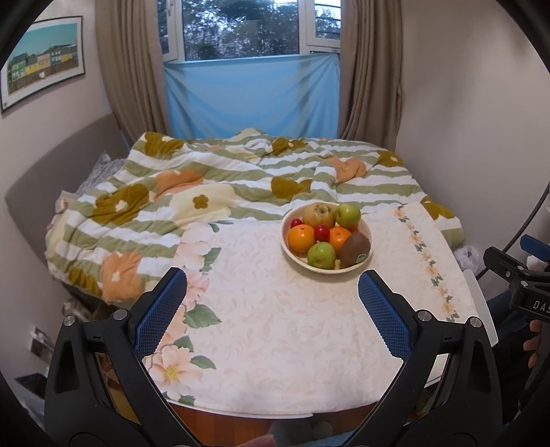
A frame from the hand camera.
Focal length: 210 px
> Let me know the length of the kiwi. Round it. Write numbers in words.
seven centimetres
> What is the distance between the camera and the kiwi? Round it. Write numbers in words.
thirty-five centimetres
